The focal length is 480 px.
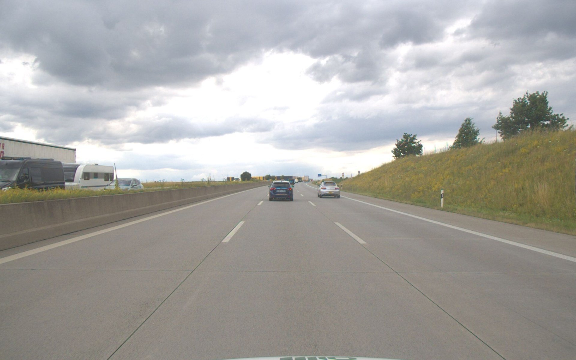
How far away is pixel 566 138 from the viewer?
34446 millimetres

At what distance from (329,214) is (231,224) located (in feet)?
20.4

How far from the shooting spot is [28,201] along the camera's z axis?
11.9m

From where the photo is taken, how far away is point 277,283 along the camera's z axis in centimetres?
722

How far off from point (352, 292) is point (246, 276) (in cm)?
192

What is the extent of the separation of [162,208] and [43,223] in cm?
1184

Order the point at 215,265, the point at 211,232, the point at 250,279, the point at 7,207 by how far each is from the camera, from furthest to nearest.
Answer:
the point at 211,232, the point at 7,207, the point at 215,265, the point at 250,279

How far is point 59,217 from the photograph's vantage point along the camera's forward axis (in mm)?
12898

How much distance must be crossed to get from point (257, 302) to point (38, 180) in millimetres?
25761

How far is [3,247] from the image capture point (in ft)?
33.1

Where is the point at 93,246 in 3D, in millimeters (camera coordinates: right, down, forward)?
(-4552, 1505, 11064)

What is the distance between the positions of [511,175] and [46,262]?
29.1m

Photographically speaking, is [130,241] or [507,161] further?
[507,161]

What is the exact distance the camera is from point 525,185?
1098 inches

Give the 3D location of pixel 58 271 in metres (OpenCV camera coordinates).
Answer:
(-3.83, 1.47, 7.92)

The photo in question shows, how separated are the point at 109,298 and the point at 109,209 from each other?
11.1 m

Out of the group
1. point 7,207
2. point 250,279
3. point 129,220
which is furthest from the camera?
point 129,220

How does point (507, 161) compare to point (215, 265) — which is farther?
point (507, 161)

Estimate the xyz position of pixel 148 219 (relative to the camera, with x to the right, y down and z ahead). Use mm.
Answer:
(-5391, 1529, 18163)

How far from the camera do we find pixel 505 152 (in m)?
40.0

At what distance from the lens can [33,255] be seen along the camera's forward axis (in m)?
9.70

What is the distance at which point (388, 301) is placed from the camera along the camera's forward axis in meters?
6.20

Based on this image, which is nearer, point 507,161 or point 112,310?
point 112,310
